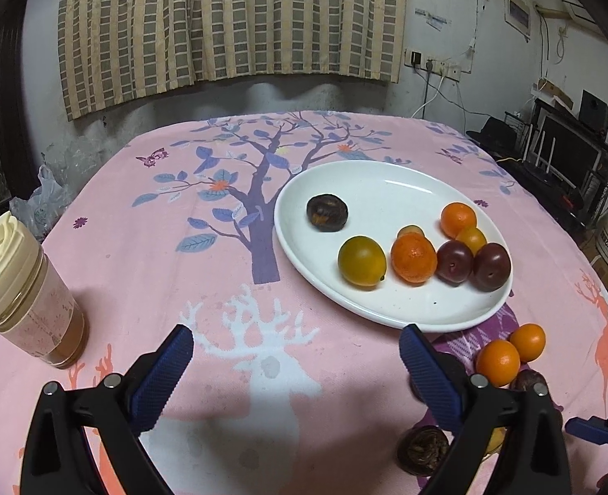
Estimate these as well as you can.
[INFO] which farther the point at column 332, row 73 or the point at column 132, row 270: The point at column 332, row 73
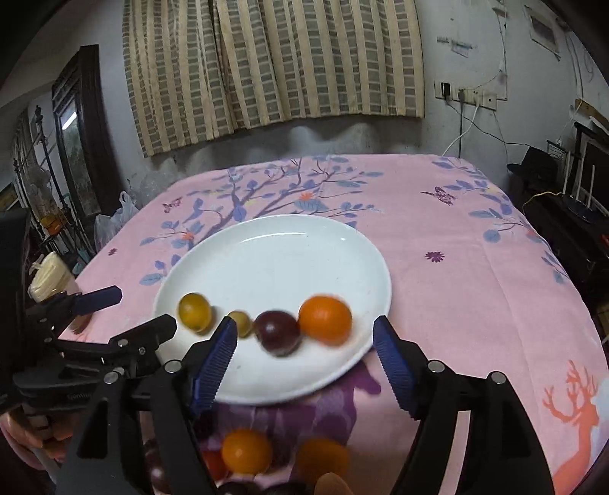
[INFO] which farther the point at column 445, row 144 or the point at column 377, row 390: The point at column 445, row 144
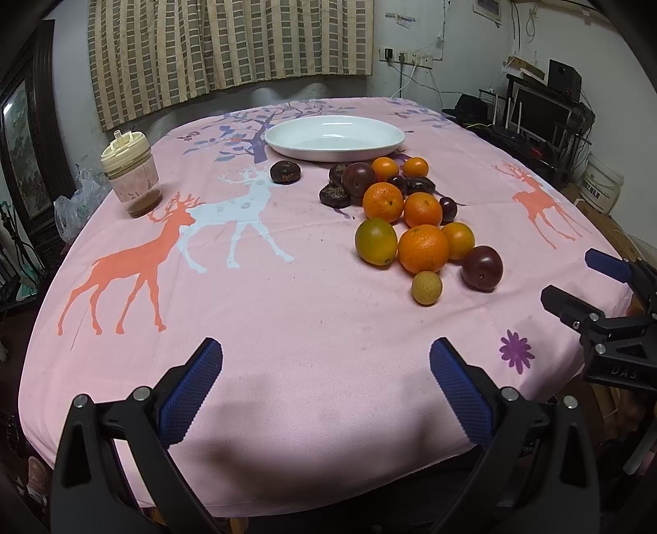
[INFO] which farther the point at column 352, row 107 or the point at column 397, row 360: The point at column 352, row 107
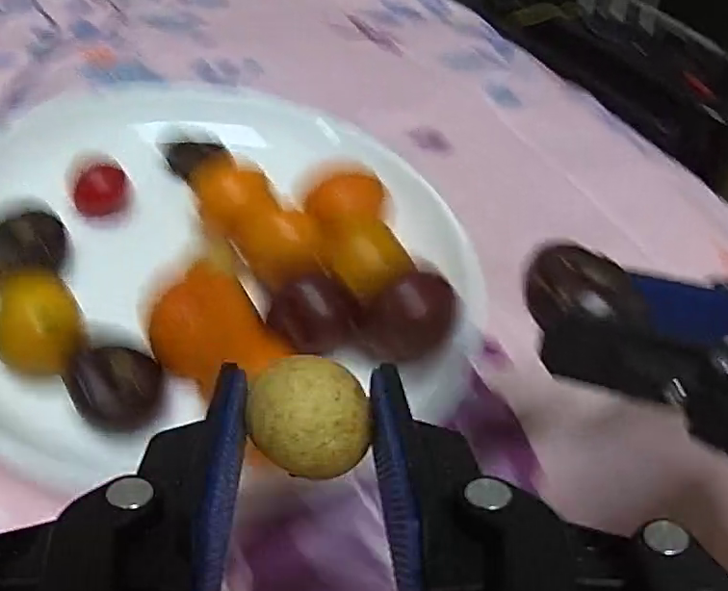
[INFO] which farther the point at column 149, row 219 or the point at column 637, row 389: The point at column 149, row 219
